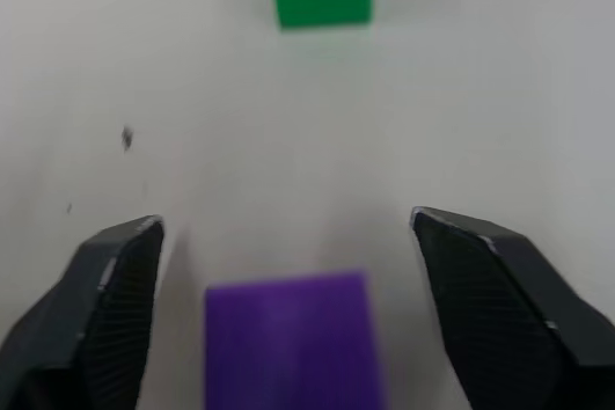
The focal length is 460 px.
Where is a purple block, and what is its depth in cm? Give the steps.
Position in the image: (294, 365)
Edges: (206, 368), (378, 365)
Span in the image = sqrt((378 - 206)^2 + (368 - 365)^2) = 172 px
Physical span ≈ 3.0 cm
Distance = focal length * physical span / span in the image = 460 * 3.0 / 172 = 8.0 cm
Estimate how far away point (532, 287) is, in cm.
6.5
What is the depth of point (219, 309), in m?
0.09
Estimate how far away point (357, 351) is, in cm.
7.7
